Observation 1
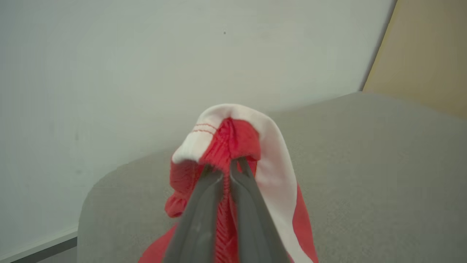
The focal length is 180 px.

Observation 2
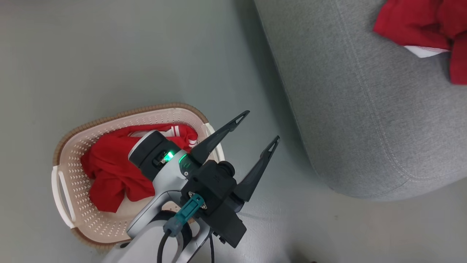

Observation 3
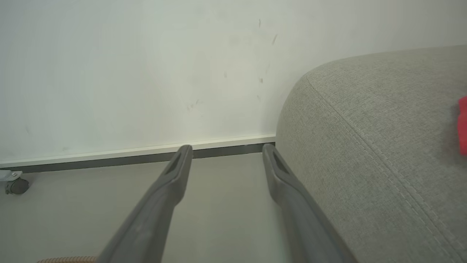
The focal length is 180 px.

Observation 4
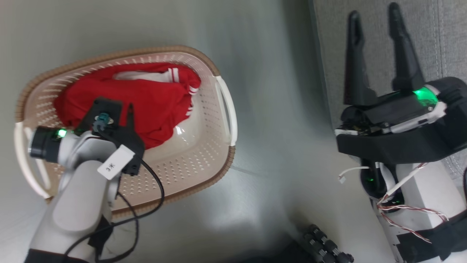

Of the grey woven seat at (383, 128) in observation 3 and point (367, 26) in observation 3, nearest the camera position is the grey woven seat at (383, 128) in observation 3.
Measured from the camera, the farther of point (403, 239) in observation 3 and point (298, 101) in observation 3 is point (298, 101) in observation 3.
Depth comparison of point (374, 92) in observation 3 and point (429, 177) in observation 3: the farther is point (374, 92) in observation 3.
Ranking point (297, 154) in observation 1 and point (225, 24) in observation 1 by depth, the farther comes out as point (225, 24) in observation 1.
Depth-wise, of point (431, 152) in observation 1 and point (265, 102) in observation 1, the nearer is point (431, 152) in observation 1.
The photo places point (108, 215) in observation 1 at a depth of 21.7 centimeters.
